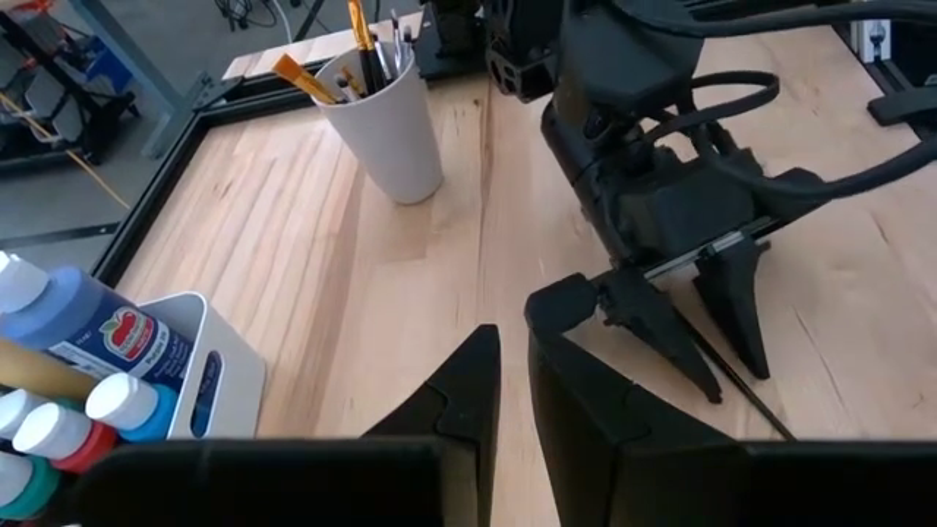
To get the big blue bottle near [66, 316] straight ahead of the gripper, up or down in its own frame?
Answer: It's down in the gripper's frame.
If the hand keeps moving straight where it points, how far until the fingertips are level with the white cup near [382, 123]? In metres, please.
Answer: Approx. 0.289 m.
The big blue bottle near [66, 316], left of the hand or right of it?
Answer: Left, I think.
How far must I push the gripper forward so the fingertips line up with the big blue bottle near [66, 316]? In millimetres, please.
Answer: Looks like 139 mm.
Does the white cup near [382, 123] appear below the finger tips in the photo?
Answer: No.
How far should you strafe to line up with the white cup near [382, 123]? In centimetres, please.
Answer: I'd say 8.1 cm to the left.
